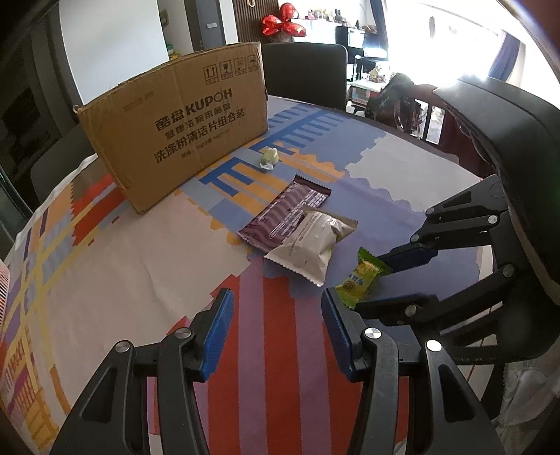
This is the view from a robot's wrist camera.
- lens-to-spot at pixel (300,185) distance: 22 centimetres
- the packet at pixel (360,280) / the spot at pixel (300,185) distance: 12 centimetres
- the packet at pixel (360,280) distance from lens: 14 centimetres
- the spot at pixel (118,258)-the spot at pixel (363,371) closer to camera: the spot at pixel (363,371)
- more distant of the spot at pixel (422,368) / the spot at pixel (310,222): the spot at pixel (310,222)
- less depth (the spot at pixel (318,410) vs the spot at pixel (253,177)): the spot at pixel (318,410)
